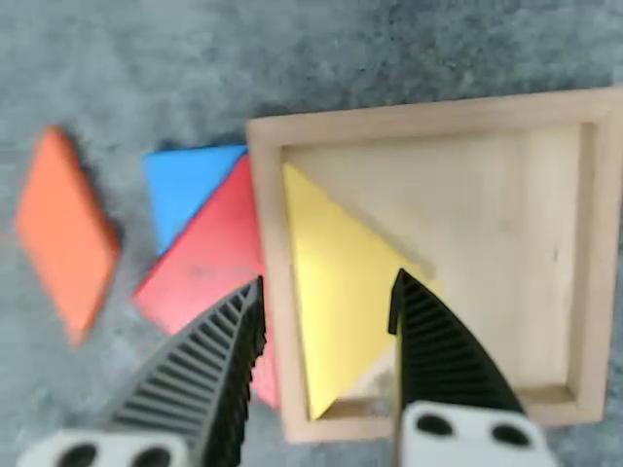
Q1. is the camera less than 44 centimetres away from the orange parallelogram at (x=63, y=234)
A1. yes

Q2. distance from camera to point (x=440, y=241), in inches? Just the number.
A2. 7.0

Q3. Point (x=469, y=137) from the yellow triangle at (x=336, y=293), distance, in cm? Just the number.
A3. 8.0

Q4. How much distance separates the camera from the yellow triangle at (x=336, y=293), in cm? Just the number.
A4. 18.4

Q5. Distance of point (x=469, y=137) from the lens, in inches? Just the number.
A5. 6.5

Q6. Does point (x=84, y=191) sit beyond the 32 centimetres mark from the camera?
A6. no

